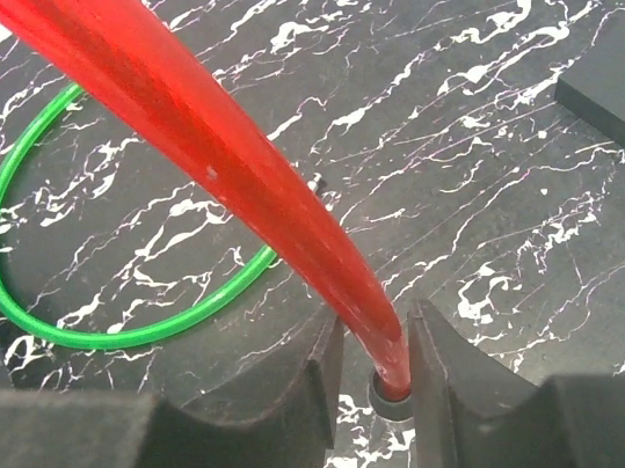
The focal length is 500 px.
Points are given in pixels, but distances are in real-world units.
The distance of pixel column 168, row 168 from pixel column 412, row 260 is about 23.8 cm.
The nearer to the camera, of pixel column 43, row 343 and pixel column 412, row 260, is pixel column 412, row 260.
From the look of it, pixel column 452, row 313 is 33.3 cm from the camera.
